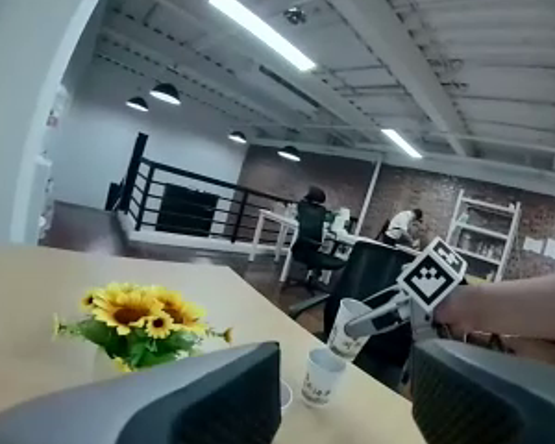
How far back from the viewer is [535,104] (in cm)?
189.2

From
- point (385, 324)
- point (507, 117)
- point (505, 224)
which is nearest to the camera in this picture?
point (385, 324)

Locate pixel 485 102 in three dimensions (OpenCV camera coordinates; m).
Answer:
(2.189, -1.272, 2.290)

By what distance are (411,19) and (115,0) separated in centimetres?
327.4

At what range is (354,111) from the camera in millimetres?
3423

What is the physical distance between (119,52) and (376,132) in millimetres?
4077

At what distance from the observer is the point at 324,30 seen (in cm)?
222.8

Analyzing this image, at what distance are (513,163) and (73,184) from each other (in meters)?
6.41

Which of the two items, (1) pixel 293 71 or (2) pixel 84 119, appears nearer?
(1) pixel 293 71

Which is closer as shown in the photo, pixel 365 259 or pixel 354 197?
pixel 365 259

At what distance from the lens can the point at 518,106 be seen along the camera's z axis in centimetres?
205.5

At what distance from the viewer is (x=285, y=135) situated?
448.4 cm

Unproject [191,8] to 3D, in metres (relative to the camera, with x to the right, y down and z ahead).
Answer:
(-0.940, -2.075, 2.335)

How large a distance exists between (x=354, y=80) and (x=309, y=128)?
4.758 feet

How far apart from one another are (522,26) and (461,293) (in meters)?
2.30

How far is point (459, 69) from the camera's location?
6.614 feet

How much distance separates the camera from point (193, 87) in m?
4.22

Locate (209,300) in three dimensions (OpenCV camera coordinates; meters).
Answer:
(-0.177, 0.204, 0.728)

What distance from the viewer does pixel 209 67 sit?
358.6cm

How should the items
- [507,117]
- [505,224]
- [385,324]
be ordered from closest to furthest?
[385,324]
[507,117]
[505,224]

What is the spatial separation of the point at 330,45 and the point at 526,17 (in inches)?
69.87

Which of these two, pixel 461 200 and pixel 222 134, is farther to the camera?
pixel 222 134

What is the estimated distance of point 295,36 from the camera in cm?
247.7
